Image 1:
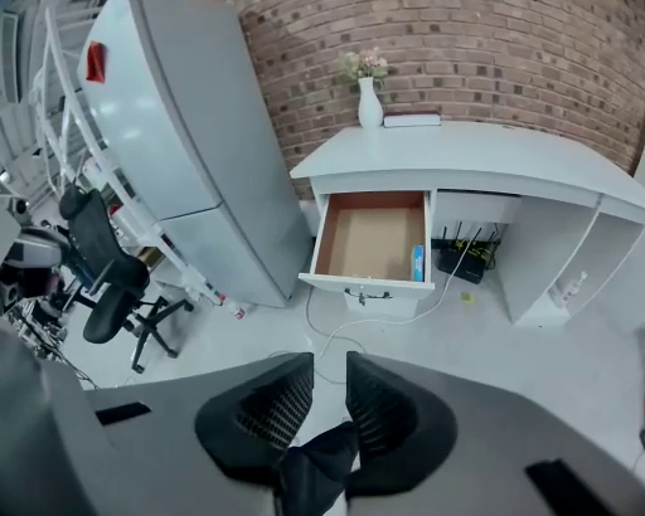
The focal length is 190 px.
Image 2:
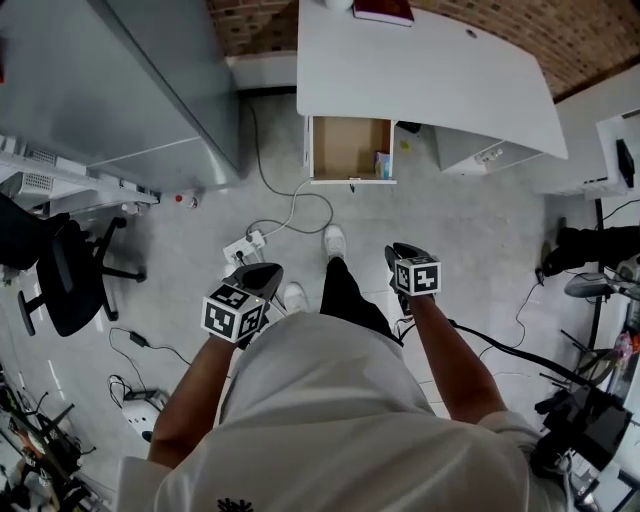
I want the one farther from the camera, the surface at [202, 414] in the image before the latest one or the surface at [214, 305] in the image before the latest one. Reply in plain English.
The surface at [214, 305] in the image before the latest one is further.

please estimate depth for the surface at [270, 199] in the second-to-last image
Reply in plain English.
1.062 m from the camera.

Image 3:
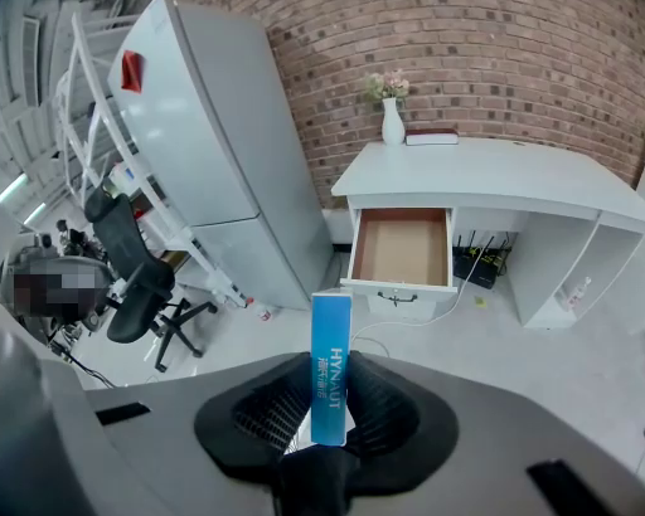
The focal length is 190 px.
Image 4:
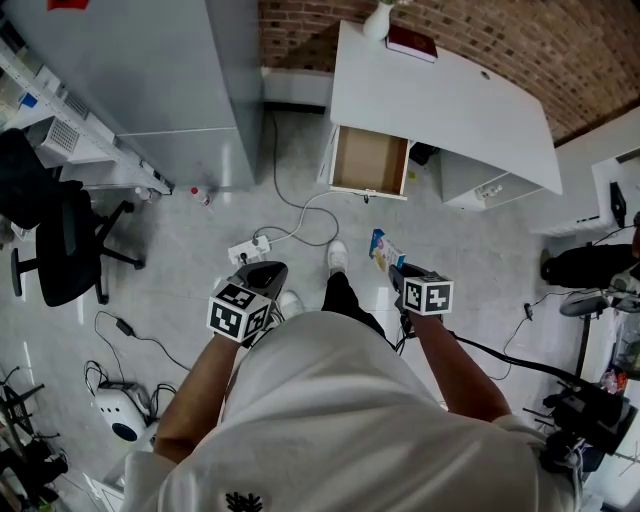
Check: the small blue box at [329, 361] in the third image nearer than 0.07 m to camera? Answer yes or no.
no

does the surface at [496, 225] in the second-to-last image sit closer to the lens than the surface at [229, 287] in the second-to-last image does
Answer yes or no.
yes

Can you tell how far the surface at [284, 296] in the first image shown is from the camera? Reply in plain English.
Depth: 1.274 m.

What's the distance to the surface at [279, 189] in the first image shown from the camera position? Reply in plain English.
The depth is 1.152 m.

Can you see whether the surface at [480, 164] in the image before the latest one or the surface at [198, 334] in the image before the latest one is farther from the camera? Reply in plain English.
The surface at [198, 334] in the image before the latest one is the farther one.

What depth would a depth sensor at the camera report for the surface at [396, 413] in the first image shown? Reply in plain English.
0.062 m, roughly.

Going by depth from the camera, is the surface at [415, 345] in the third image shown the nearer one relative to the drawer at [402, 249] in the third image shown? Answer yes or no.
no

